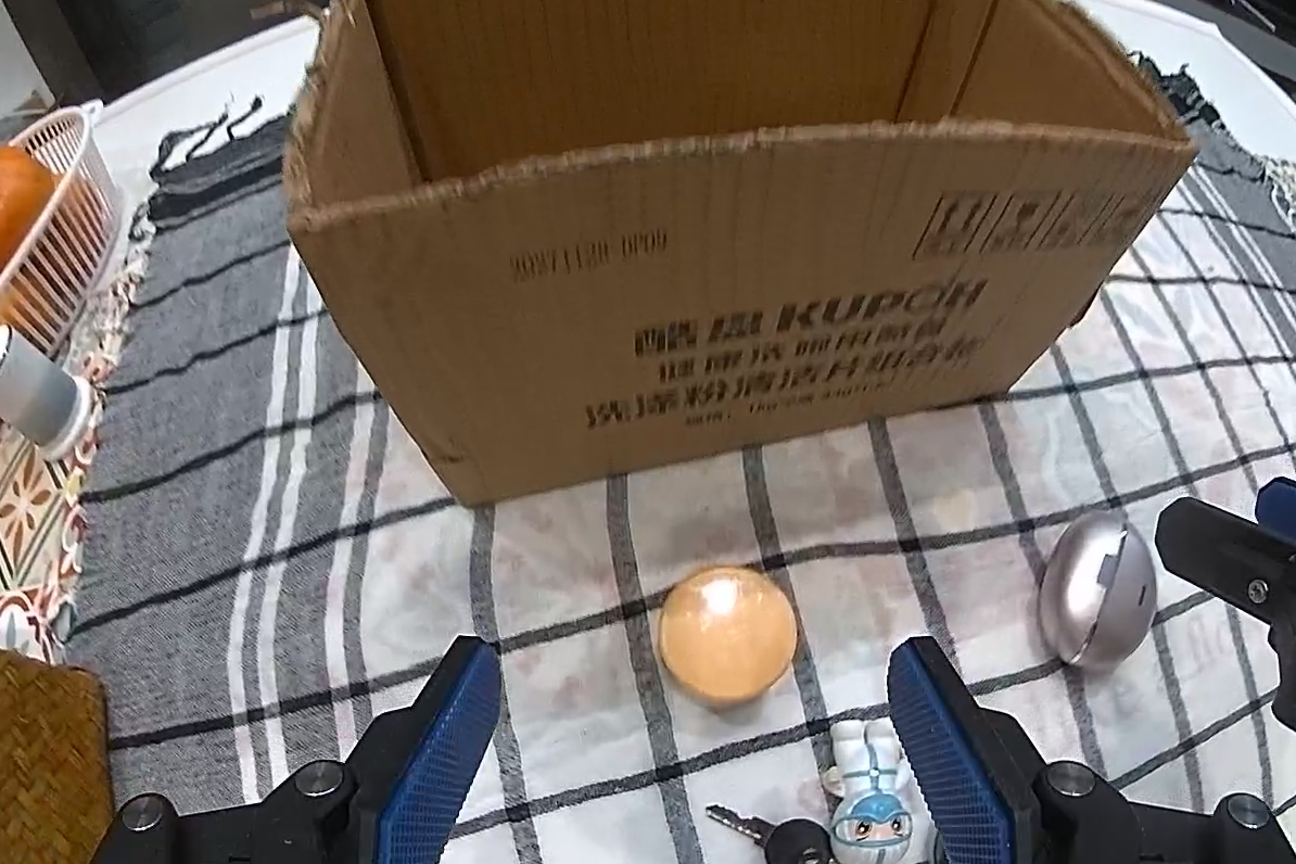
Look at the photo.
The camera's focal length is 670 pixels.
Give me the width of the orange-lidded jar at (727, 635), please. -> Looks like 4.0 cm.
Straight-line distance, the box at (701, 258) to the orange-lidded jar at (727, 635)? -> Just about 10.4 cm.
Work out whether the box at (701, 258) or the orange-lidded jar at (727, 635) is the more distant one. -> The orange-lidded jar is the farther one.
